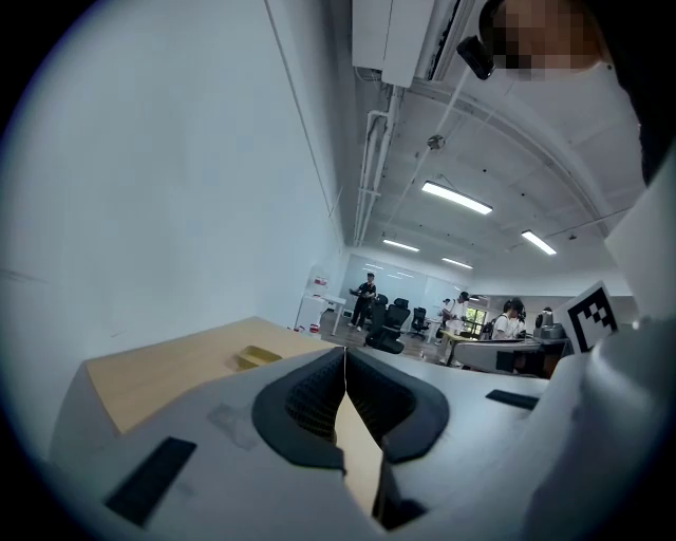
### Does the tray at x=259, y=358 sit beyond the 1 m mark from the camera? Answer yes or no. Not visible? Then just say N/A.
no

